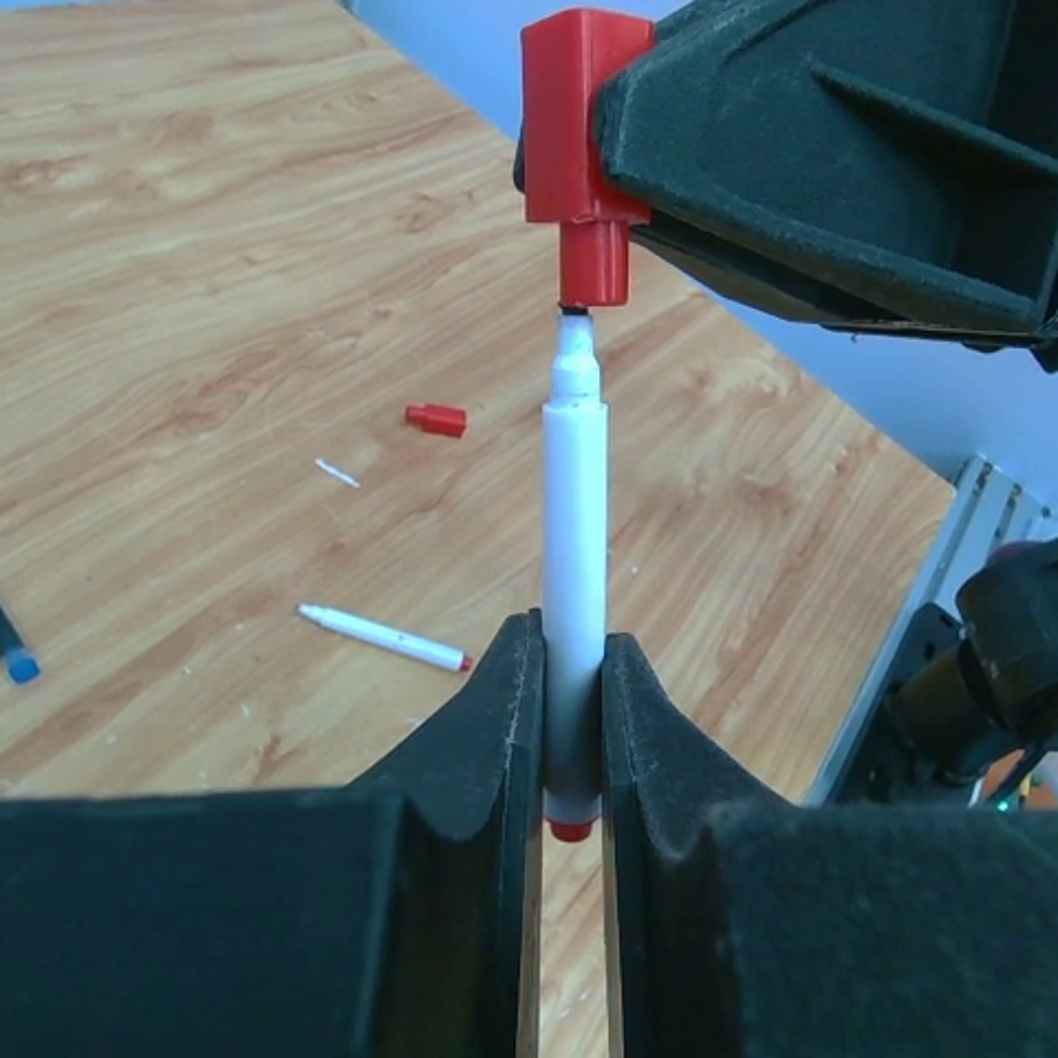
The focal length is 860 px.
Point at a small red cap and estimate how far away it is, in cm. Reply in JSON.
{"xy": [574, 832], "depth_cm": 13.4}
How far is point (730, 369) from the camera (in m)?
0.65
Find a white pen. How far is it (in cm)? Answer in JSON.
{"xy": [574, 413], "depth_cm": 11.4}
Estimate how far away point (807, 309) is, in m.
0.15
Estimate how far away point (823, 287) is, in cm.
14.5
